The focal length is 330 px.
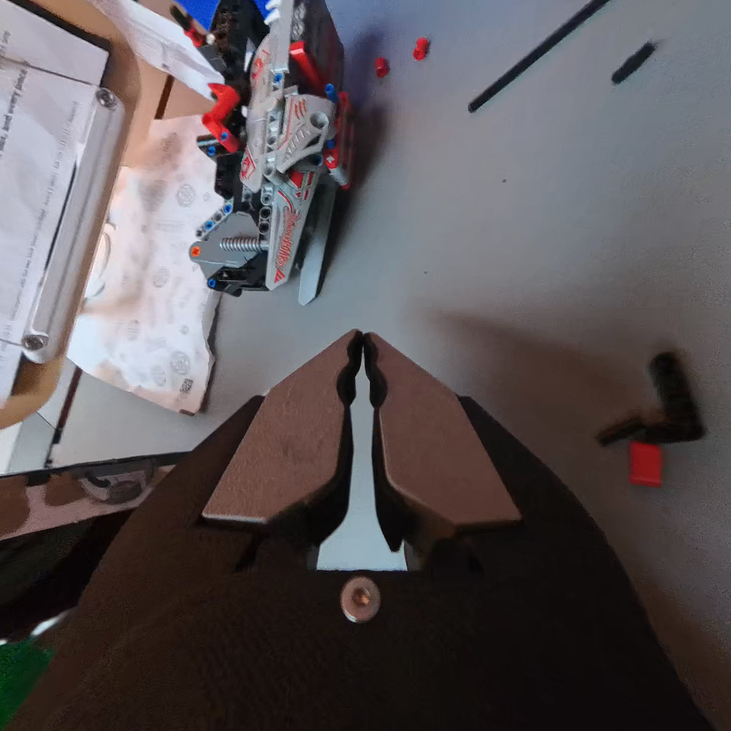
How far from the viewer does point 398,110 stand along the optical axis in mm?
209

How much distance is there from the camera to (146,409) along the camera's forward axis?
291 mm

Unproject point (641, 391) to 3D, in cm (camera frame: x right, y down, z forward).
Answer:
(10.7, 1.0, 13.0)

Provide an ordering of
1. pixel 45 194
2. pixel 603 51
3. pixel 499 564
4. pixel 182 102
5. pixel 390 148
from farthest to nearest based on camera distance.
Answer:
pixel 182 102 → pixel 45 194 → pixel 390 148 → pixel 603 51 → pixel 499 564

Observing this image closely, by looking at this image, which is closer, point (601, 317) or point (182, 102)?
point (601, 317)

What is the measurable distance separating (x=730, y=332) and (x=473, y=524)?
131 millimetres

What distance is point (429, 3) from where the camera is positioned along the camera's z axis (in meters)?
0.211

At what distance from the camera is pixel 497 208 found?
0.169 m

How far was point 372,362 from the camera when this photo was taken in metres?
0.116

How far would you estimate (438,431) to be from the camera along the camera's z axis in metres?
0.084

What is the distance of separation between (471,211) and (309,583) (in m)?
0.180

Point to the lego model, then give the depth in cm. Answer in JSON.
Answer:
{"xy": [276, 174], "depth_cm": 17.2}

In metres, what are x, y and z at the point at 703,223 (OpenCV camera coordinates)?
(0.130, -0.054, 0.129)

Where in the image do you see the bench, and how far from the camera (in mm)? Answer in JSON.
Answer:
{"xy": [526, 226], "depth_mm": 161}

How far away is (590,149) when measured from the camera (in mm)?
153

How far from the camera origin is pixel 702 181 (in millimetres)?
131

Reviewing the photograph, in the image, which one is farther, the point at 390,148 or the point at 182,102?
the point at 182,102

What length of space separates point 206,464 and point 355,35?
306 millimetres

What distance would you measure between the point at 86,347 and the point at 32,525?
0.886 ft
